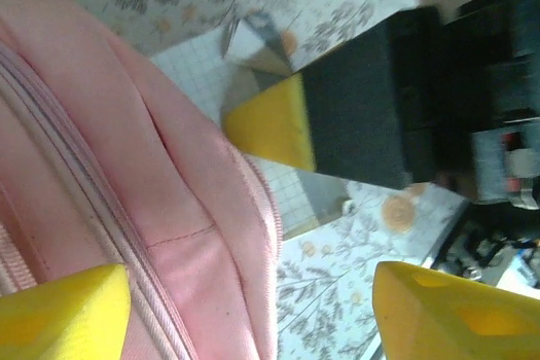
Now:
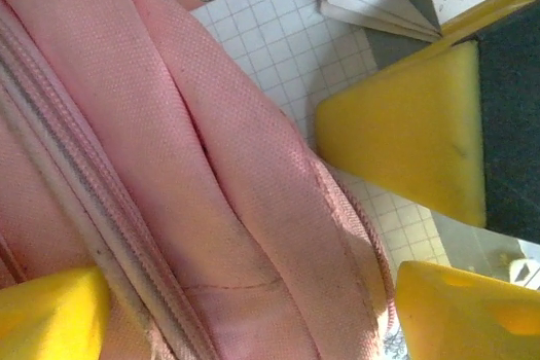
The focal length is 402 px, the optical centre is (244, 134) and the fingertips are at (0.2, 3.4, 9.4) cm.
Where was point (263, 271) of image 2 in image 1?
[203, 219]
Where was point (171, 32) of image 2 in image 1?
[142, 74]
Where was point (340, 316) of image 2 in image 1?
[251, 244]
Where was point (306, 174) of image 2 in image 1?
[226, 155]
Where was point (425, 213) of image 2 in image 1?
[289, 168]
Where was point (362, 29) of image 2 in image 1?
[250, 68]
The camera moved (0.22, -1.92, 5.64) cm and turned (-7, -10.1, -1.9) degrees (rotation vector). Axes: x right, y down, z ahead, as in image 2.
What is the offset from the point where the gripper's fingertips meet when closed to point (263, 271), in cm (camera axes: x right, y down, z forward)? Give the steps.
Match in image 1: (203, 219)
Lens distortion: small
Without the rotation = (203, 219) rotated by (7, 10.1, 1.9) degrees = (272, 168)
Shift in y = 168 − 271 = -103 px
Pixels from centre = 168 − 134 = 34 px
Depth = (focal length × move down − pixels from centre × move ahead) ÷ shift = (402 × (-1.92) − 34 × 5.64) ÷ (-103) = (-771.84 − 191.76) ÷ (-103) = -963.6 ÷ (-103) = 9.4 cm
Right of the camera = (x − centre x) × depth ÷ focal length = (263 − 244) × 9.4 ÷ 402 = 0.4 cm
Down from the camera = (y − centre y) × depth ÷ focal length = (271 − 134) × 9.4 ÷ 402 = 3.2 cm
From the fingertips = (right, down, depth) − fingertips = (0.4, 3.2, 9.4) − (0.2, 3.4, 9.4) = (0.2, -0.2, 0.0) cm
Would the fingertips close on that exact spot? yes
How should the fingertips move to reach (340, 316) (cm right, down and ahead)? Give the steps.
Match in image 1: (251, 244)
Lens distortion: small
Without the rotation = (251, 244) rotated by (7, 10.1, 1.9) degrees = (319, 195)
Shift in y = 195 − 316 = -121 px
Pixels from centre = 195 − 134 = 61 px
Depth = (focal length × move down − pixels from centre × move ahead) ÷ shift = (402 × (-1.92) − 61 × 5.64) ÷ (-121) = (-771.84 − 344.04) ÷ (-121) = -1115.88 ÷ (-121) = 9.2 cm
Right of the camera = (x − centre x) × depth ÷ focal length = (340 − 244) × 9.2 ÷ 402 = 2.2 cm
Down from the camera = (y − centre y) × depth ÷ focal length = (316 − 134) × 9.2 ÷ 402 = 4.2 cm
From the fingertips = (right, down, depth) − fingertips = (2.2, 4.2, 9.2) − (0.2, 3.4, 9.4) = (2.0, 0.8, -0.2) cm
Would the fingertips close on that exact spot? maybe
